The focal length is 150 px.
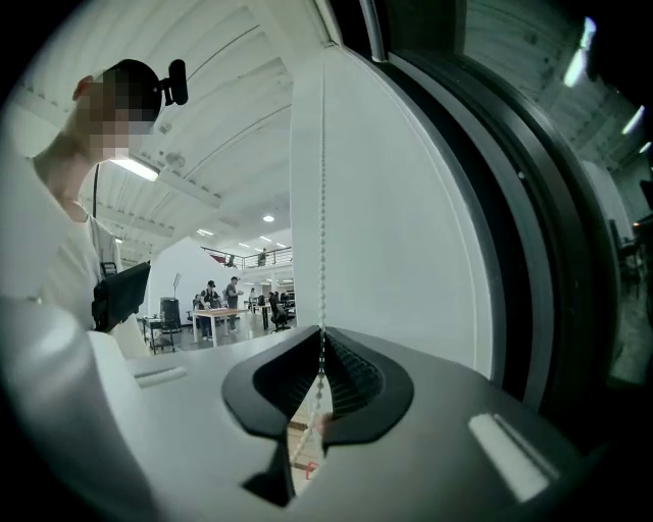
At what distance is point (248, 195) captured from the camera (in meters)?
1.812

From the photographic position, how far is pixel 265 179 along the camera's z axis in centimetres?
174.4

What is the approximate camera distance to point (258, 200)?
1.828m

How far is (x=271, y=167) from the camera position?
1.624m

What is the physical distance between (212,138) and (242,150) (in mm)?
330

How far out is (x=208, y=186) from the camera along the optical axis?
1681 mm

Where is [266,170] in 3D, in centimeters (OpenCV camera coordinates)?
(-71.2, -103.4, 165.6)

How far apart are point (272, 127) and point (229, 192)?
120.3 centimetres

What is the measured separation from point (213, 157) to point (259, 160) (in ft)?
1.708

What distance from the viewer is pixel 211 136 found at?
103.8 centimetres

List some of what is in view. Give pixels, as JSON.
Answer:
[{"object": "chain", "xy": [322, 205]}]

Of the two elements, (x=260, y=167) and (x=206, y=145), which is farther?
(x=260, y=167)

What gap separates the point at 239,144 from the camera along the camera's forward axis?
1.224 meters

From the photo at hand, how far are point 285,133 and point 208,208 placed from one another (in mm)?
1654

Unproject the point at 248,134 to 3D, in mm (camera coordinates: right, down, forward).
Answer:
(-731, -1158, 1138)

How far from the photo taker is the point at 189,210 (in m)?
2.061
